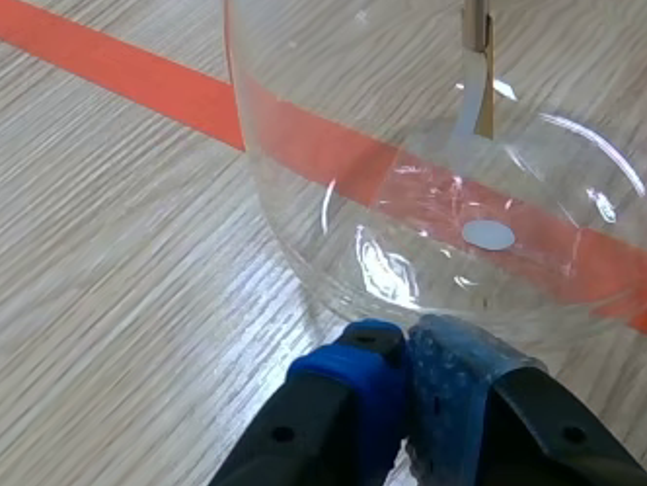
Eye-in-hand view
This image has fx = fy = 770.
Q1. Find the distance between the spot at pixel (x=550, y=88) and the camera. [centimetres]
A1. Approximately 21cm.

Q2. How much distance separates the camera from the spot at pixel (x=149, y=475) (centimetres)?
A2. The depth is 15cm.

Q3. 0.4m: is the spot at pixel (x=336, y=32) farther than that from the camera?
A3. no

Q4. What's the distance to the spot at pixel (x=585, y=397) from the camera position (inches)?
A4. The depth is 6in.

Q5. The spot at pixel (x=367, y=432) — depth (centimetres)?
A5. Close to 11cm.

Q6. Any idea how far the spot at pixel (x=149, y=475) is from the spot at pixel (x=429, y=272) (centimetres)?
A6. It's about 7cm.

